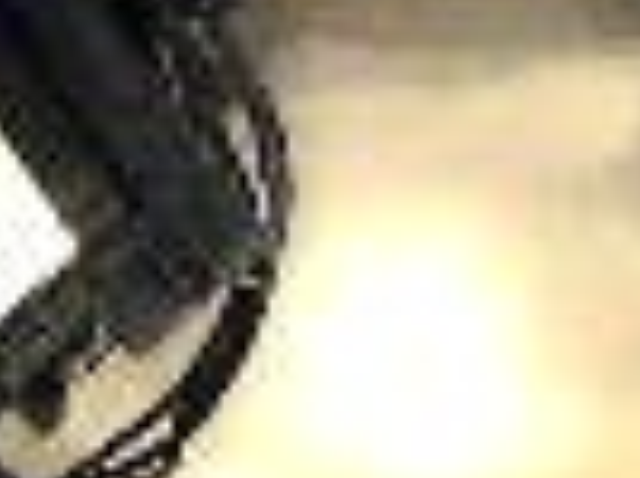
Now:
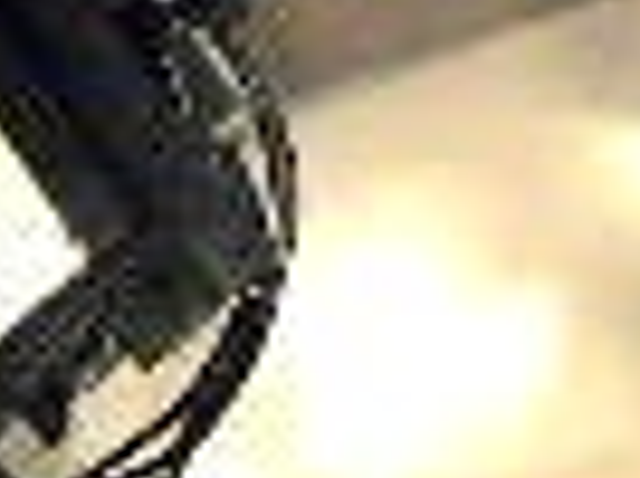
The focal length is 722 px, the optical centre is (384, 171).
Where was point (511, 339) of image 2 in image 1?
[554, 386]
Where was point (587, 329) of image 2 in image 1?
[638, 373]
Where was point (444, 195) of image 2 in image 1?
[482, 226]
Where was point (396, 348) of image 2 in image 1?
[425, 399]
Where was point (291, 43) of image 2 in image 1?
[306, 47]
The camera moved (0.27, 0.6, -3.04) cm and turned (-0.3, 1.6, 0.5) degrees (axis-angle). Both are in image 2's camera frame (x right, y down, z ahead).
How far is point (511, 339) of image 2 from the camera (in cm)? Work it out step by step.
Match in image 1: (554, 386)
Lens distortion: too large to triangulate
Estimated depth ≈ 24.3 cm
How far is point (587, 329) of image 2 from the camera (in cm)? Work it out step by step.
Match in image 1: (638, 373)
Lens distortion: too large to triangulate
Estimated depth ≈ 25.5 cm
